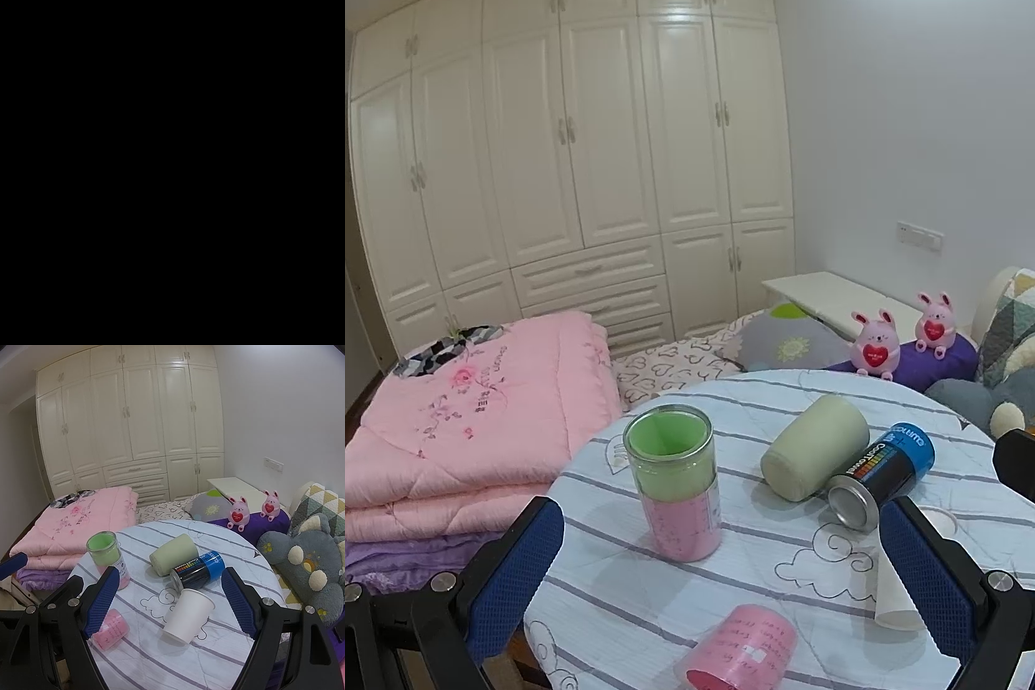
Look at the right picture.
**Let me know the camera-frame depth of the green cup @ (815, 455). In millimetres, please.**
The depth is 353 mm.

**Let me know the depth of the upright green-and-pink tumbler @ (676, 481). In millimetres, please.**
The depth is 266 mm.

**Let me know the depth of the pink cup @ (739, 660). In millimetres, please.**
The depth is 187 mm.

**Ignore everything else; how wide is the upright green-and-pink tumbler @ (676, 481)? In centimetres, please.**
Close to 6.1 cm.

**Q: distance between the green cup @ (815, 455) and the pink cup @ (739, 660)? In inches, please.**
Approximately 8.2 in.

